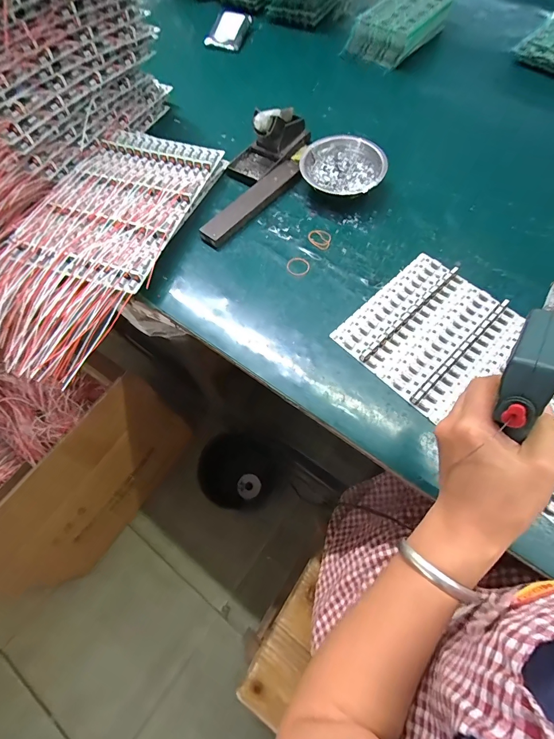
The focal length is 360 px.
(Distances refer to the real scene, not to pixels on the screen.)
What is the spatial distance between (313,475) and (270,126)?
0.817 metres

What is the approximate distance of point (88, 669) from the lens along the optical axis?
911 millimetres

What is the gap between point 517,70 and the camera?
618mm

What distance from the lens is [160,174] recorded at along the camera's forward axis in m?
0.550

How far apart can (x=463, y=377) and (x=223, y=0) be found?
3.392 ft

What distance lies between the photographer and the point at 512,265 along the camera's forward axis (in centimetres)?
48.1

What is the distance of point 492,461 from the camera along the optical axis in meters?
0.236

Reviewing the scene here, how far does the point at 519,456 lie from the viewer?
236mm

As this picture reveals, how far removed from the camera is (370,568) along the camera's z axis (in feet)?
1.451

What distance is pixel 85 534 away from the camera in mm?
836

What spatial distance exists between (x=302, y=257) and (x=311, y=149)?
19.6 cm

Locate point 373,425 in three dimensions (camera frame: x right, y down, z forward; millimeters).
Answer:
(109, 63, 403)

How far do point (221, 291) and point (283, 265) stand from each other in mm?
96

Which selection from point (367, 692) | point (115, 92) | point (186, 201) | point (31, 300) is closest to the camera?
point (367, 692)

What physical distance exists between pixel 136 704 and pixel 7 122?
1235mm

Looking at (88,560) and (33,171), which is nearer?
(33,171)

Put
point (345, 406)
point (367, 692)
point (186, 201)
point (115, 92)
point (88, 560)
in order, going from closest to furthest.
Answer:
point (367, 692), point (345, 406), point (186, 201), point (115, 92), point (88, 560)

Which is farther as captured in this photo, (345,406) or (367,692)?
(345,406)

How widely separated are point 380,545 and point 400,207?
0.482 m

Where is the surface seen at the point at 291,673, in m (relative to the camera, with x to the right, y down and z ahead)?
(0.020, 0.439, 0.514)

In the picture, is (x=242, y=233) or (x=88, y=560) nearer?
(x=242, y=233)

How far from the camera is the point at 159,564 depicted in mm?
1001

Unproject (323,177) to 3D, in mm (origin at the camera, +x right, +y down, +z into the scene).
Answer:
(75, -310, 575)
